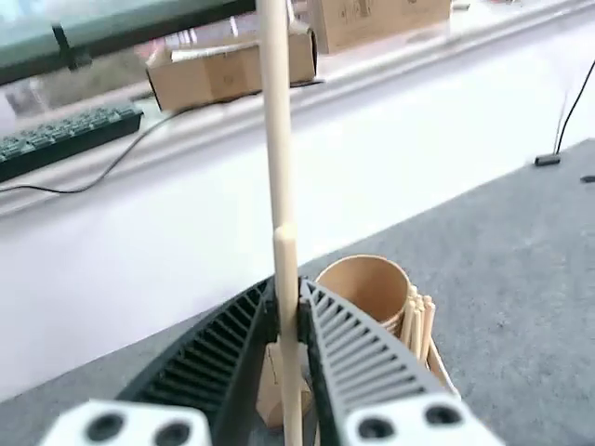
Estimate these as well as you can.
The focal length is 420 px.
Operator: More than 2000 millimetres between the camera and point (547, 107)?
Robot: nope
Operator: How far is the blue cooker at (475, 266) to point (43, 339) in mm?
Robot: not visible
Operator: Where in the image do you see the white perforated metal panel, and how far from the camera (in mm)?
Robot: no white perforated metal panel visible
